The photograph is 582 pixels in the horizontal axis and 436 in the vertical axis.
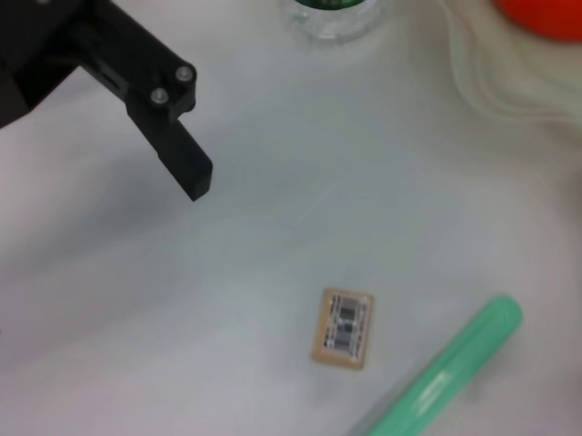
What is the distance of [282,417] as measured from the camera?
0.24 meters

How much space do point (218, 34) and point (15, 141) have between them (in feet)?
0.39

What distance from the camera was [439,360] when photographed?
237 millimetres

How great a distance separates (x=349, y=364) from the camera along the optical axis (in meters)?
0.23

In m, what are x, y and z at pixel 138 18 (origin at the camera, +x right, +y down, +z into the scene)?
(-0.087, -0.110, 0.304)

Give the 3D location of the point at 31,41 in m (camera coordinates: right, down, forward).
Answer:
(-0.067, -0.045, 0.140)

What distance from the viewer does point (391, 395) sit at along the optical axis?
0.24m

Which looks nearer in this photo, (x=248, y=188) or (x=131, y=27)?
(x=131, y=27)

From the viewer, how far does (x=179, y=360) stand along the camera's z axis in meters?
0.24

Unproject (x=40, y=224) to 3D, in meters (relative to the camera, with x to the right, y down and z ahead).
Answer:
(-0.124, 0.003, 0.268)

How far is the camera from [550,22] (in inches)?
10.44

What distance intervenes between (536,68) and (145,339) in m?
0.23

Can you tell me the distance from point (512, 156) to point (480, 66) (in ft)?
0.17

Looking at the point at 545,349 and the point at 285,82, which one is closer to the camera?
the point at 545,349

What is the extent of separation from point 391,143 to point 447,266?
6.6 cm

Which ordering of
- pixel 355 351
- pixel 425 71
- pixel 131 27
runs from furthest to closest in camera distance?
1. pixel 425 71
2. pixel 355 351
3. pixel 131 27

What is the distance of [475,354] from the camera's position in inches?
9.25

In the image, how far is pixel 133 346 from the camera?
248mm

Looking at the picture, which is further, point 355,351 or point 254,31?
point 254,31

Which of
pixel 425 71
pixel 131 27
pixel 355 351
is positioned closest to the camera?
pixel 131 27

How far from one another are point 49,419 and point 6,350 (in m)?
0.04

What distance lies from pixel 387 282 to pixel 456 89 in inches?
4.20

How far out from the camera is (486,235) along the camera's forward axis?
25.7 centimetres
